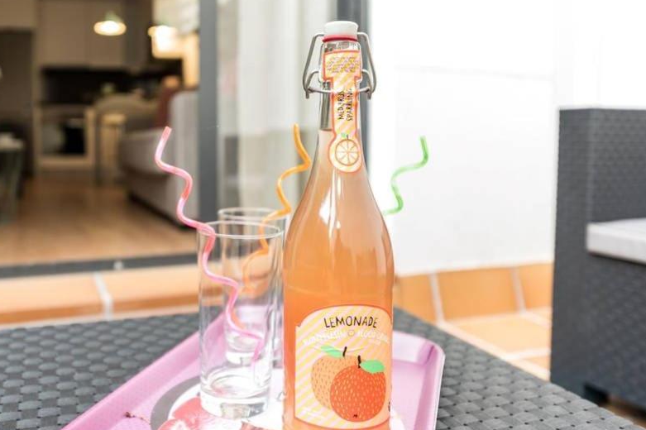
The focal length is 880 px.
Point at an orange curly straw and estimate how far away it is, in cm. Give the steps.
Location: (284, 202)
Endpoints: (244, 286), (297, 126)
Apparent size = √((297 − 244)² + (286 − 126)²) = 169 px
Actual size ≈ 13.6 cm
Distance from the camera = focal length × actual size ÷ apparent size = 880 × 13.6 ÷ 169 = 70.8 cm
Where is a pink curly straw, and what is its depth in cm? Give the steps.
Location: (207, 244)
Endpoints: (161, 134), (256, 359)
Apparent size = √((256 − 161)² + (359 − 134)²) = 244 px
Actual size ≈ 18.6 cm
Distance from the camera = focal length × actual size ÷ apparent size = 880 × 18.6 ÷ 244 = 67.1 cm
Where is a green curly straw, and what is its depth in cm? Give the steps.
Location: (403, 171)
Endpoints: (385, 214), (425, 137)
Apparent size = √((425 − 385)² + (214 − 137)²) = 87 px
Actual size ≈ 6.8 cm
Distance from the camera = focal length × actual size ÷ apparent size = 880 × 6.8 ÷ 87 = 68.8 cm
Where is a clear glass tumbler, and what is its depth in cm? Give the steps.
Location: (238, 320)
Endpoints: (232, 417), (247, 222)
Apparent size = √((247 − 232)² + (417 − 222)²) = 196 px
Actual size ≈ 15.8 cm
Distance from the camera = focal length × actual size ÷ apparent size = 880 × 15.8 ÷ 196 = 70.9 cm
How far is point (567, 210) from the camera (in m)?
1.17
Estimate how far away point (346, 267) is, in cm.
61.6
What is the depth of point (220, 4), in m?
1.71
